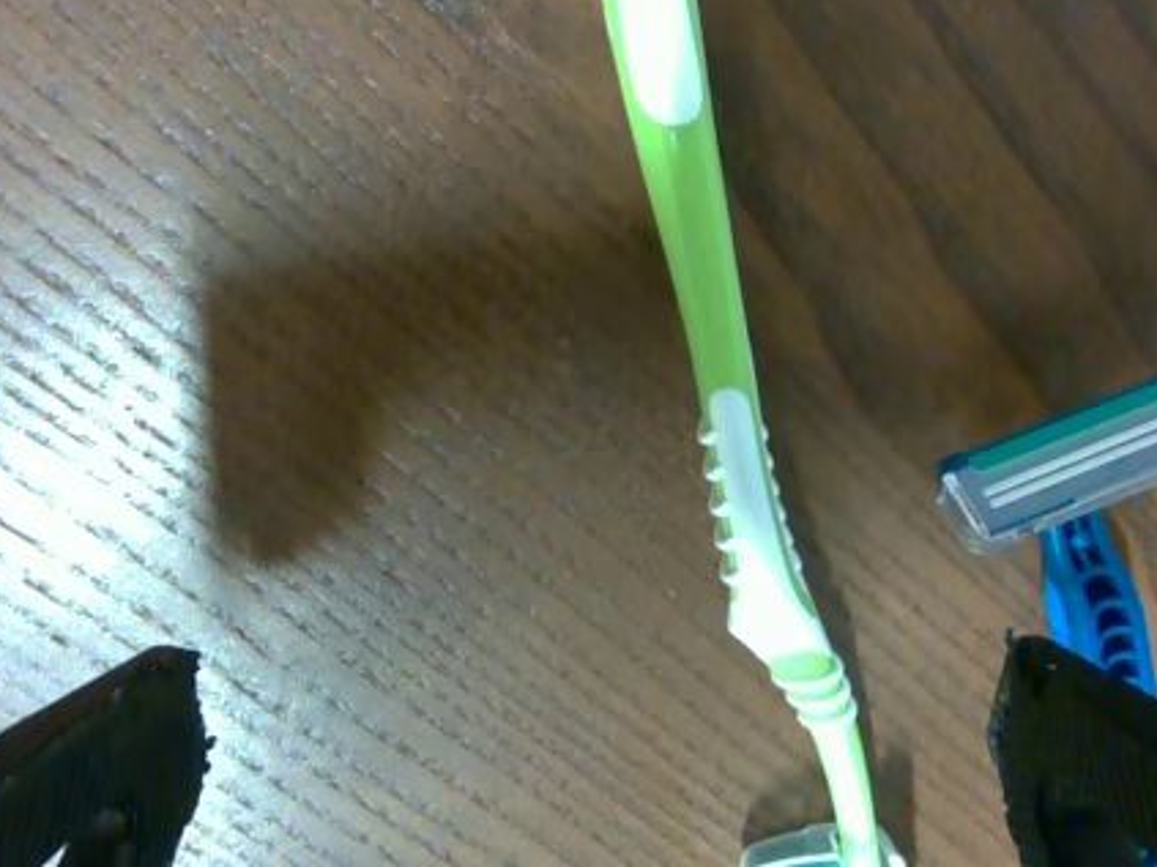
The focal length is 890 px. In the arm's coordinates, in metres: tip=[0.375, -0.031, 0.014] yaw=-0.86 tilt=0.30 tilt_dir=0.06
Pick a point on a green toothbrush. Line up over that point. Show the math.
Green toothbrush: pixel (767, 570)
Where the gripper would land: (540, 590)
Gap right in the image ≈ 0.030 m
Gap up in the image ≈ 0.004 m
Image right, in the arm's axes = (cos(yaw), sin(yaw)) = (cos(-0.86), sin(-0.86)) = (0.652, -0.758)
Image up, in the arm's axes = (-sin(yaw), cos(yaw)) = (0.758, 0.652)
Move = gap right × image right + gap up × image up = 0.030 × (0.652, -0.758) + 0.004 × (0.758, 0.652) = (0.023, -0.020) m
New position = tip + move = (0.375, -0.031) + (0.023, -0.020) = (0.398, -0.051) m
Length of the move = √(0.023² + (-0.020)²) = 0.030 m
Lined up to begin with (within 0.02 m)? 0.030 ≥ 0.02, so no
